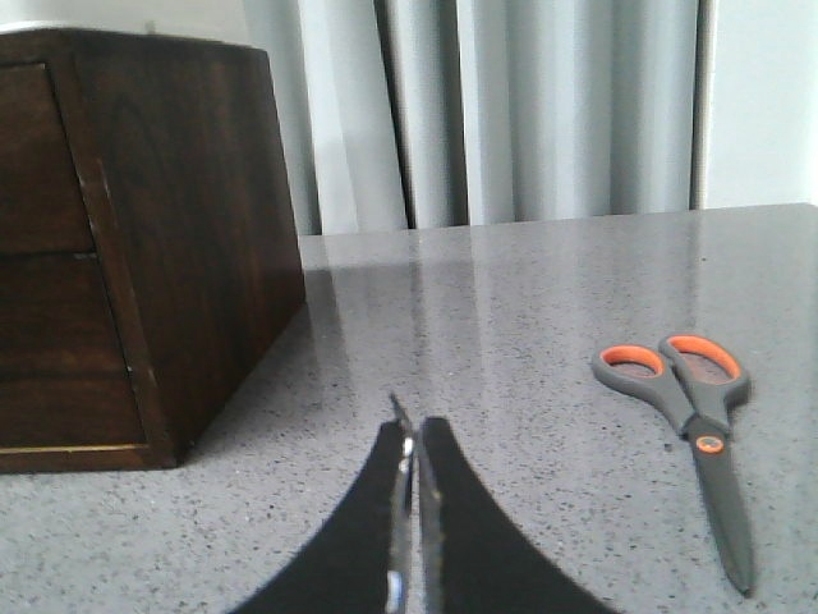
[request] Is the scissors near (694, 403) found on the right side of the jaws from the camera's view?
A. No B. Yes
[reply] B
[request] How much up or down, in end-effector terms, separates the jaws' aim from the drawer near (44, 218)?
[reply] 0.4 cm up.
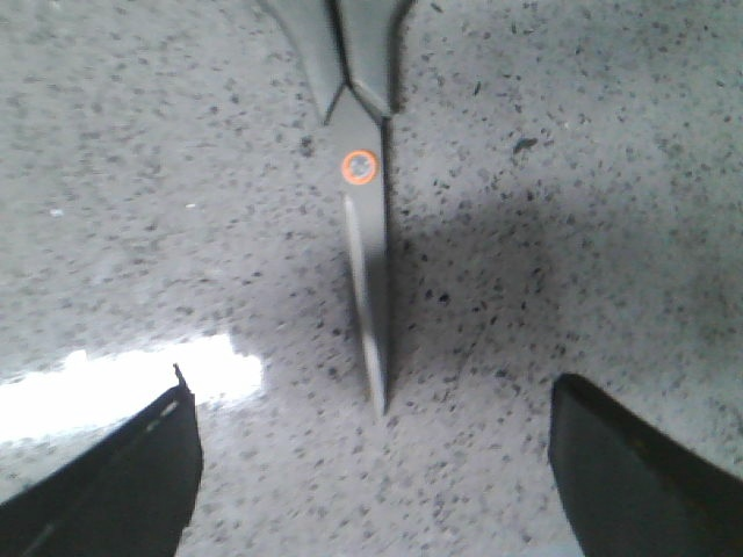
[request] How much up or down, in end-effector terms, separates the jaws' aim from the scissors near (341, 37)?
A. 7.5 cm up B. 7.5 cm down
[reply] A
